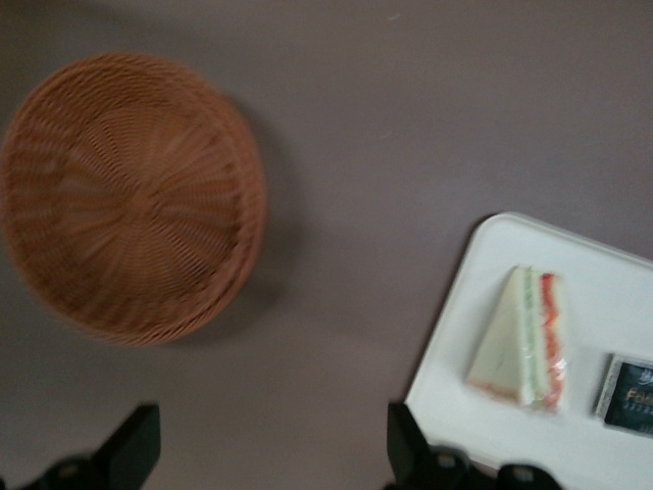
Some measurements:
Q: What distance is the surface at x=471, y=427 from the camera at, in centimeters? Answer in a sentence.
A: The surface at x=471, y=427 has a depth from the camera of 44.0 centimeters.
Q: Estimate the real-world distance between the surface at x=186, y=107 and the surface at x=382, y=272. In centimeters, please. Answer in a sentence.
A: The vector from the surface at x=186, y=107 to the surface at x=382, y=272 has a length of 26.7 centimeters.
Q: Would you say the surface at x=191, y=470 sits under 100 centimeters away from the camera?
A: Yes.
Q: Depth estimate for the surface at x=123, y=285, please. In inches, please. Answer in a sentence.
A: From the lens, the surface at x=123, y=285 is about 17.8 inches away.
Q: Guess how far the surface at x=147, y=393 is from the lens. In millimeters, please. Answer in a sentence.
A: The surface at x=147, y=393 appears at a camera distance of 479 millimeters.
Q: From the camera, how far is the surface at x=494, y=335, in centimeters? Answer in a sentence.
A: The surface at x=494, y=335 is at a depth of 42.2 centimeters.
